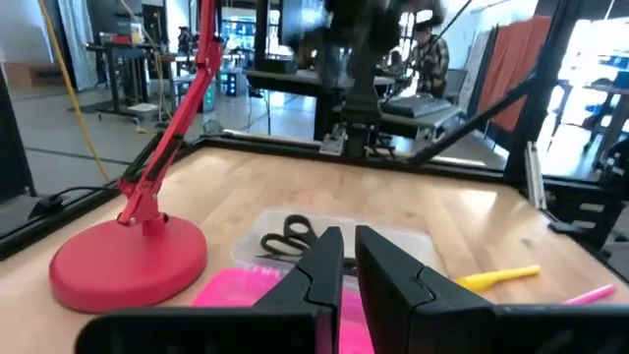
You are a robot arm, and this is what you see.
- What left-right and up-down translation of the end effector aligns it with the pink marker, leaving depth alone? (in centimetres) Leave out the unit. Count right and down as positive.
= 33.6, 20.1
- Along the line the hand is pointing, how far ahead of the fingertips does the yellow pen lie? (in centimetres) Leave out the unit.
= 20.9
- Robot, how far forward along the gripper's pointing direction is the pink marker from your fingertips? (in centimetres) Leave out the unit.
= 21.8
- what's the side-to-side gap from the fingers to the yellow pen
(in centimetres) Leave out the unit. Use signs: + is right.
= 17.5
